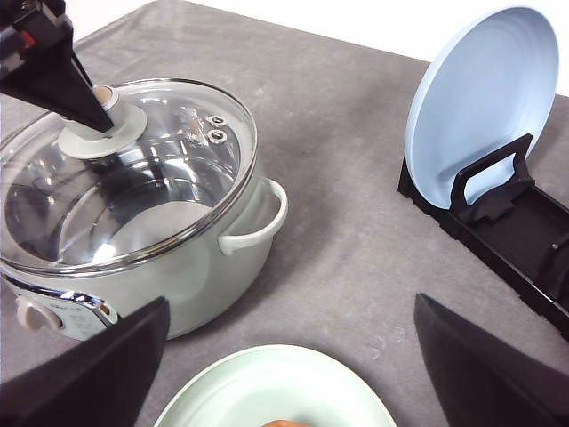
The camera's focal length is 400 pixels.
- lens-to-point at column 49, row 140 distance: 40.1cm
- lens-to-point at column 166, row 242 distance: 29.1cm
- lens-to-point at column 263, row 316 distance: 39.6cm
